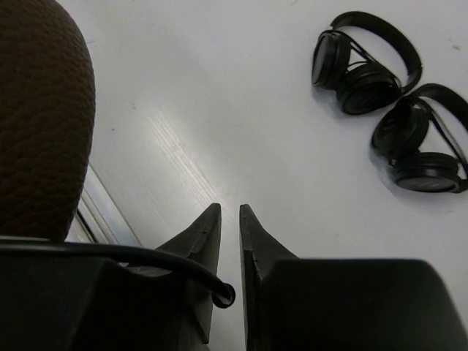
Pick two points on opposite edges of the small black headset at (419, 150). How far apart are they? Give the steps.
Physical size ≈ 13.9 cm
Opposite edges: (419, 87), (419, 191)
Size in the image = 191 − 87 = 104 px
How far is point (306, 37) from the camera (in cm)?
42.8
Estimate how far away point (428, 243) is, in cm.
35.9
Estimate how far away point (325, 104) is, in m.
0.40
